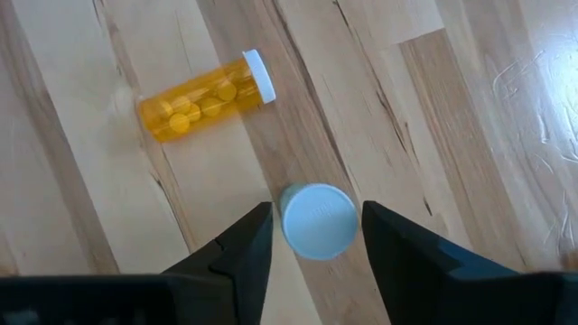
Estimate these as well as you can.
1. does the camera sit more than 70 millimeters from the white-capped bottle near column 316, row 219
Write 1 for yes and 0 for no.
1
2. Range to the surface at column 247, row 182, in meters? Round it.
0.16
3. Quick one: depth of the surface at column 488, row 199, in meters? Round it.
0.18
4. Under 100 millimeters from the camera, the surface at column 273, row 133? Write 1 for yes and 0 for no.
0
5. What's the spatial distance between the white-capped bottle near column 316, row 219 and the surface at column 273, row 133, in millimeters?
73
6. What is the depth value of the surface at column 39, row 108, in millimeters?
149
